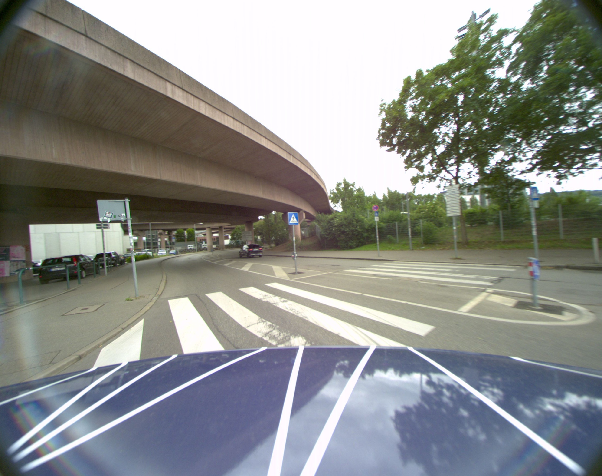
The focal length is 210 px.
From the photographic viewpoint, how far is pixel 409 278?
8598 millimetres

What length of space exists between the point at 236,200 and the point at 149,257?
74.4ft

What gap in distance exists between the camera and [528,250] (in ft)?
40.5

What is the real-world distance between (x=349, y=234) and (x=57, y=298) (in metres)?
21.3

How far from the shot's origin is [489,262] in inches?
417

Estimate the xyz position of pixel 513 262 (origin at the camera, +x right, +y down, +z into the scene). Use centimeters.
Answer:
(1020, 104, 1019)

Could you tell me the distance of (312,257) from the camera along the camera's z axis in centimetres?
2080

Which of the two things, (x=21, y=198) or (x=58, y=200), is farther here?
(x=58, y=200)

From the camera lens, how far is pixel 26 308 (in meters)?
6.38

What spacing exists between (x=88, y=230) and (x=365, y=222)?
75.9 meters

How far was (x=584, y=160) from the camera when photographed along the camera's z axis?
38.0ft

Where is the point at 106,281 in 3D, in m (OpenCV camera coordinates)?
(-10.55, 2.20, 11.43)

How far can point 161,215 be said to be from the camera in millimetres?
24336

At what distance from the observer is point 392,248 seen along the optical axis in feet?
65.9

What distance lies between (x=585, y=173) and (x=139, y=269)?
3271 cm

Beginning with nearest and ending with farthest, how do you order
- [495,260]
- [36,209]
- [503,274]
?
1. [503,274]
2. [495,260]
3. [36,209]

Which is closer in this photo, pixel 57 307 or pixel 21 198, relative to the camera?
pixel 57 307

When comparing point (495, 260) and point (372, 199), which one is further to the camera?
point (372, 199)

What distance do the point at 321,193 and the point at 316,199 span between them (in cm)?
553

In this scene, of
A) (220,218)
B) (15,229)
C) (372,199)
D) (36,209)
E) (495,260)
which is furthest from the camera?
(372,199)

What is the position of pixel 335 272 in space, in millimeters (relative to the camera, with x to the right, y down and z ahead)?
(1746, 1691, 11256)

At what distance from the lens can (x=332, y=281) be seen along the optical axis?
8.87m

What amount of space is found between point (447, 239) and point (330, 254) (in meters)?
10.6
